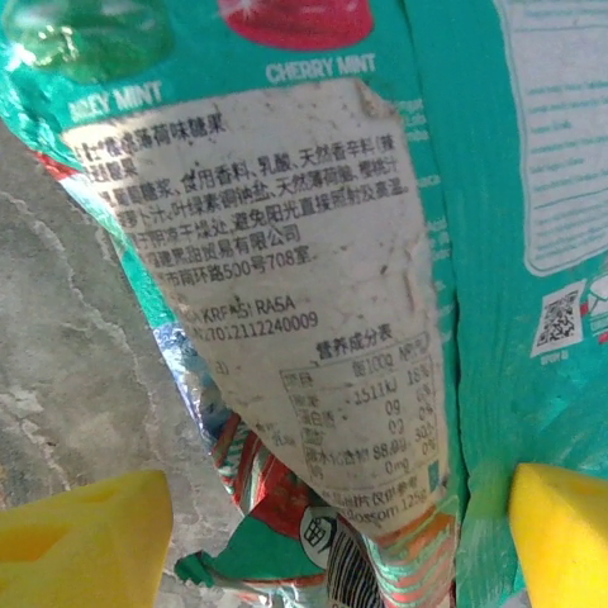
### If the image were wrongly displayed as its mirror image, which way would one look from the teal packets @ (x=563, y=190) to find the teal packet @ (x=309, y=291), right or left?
right

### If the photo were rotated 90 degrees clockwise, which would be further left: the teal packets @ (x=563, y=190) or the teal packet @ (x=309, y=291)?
the teal packet

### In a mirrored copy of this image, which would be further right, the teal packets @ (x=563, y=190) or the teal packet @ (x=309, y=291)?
the teal packet

